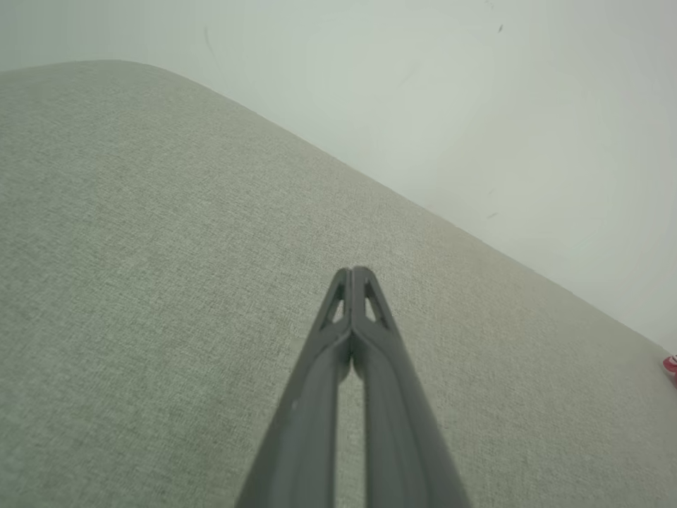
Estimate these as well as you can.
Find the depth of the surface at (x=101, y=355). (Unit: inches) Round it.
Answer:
Depth: 6in.
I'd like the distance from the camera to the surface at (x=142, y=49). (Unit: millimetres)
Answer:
Depth: 581mm.
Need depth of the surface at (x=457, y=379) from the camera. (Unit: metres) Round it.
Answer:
About 0.23m.
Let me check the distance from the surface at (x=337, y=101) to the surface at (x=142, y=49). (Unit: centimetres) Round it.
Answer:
Roughly 34cm.
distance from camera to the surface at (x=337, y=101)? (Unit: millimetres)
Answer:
Around 583mm.
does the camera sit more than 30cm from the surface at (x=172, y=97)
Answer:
yes
